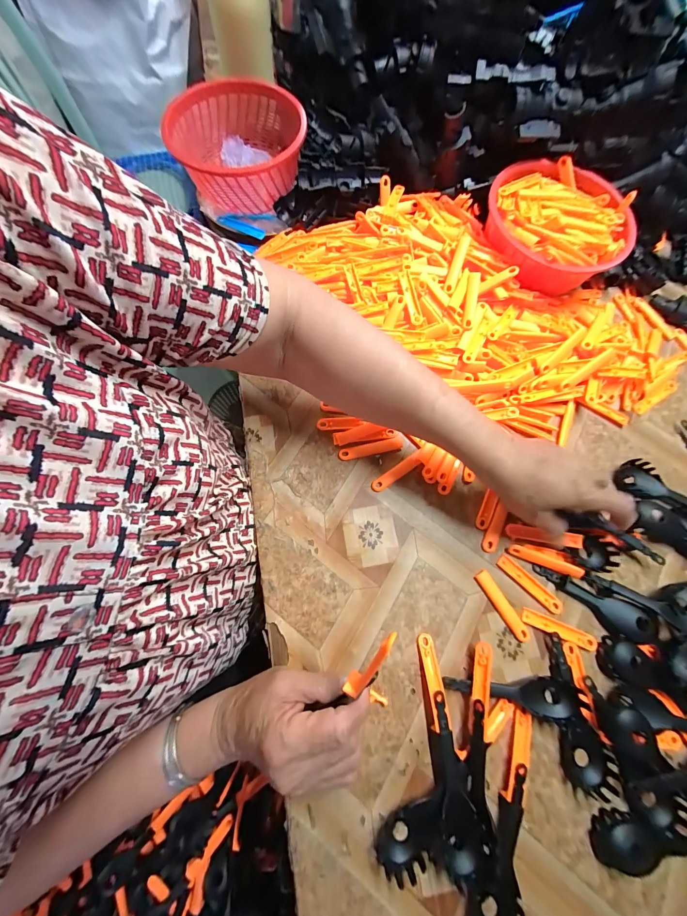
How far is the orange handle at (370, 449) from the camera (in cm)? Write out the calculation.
Edges: (338, 457), (403, 441)
True span ≈ 7.9 cm
Span in pixels = √((403 - 338)² + (457 - 441)²) = 67 px
Focal length ≈ 310 px
Distance from the camera = focal length × true span / span in pixels = 310 × 7.9 / 67 = 36.6 cm
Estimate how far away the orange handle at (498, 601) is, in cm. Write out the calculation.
Edges: (478, 572), (527, 642)
True span ≈ 8.8 cm
Span in pixels = √((527 - 478)² + (642 - 572)²) = 85 px
Distance from the camera = focal length × true span / span in pixels = 310 × 8.8 / 85 = 32.1 cm
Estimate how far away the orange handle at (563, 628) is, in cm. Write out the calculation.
Edges: (520, 612), (597, 647)
True span ≈ 8.5 cm
Span in pixels = √((597 - 520)² + (647 - 612)²) = 85 px
Distance from the camera = focal length × true span / span in pixels = 310 × 8.5 / 85 = 31.0 cm
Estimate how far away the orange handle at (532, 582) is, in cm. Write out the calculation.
Edges: (499, 557), (562, 612)
True span ≈ 8.9 cm
Span in pixels = √((562 - 499)² + (612 - 557)²) = 84 px
Distance from the camera = focal length × true span / span in pixels = 310 × 8.9 / 84 = 32.8 cm
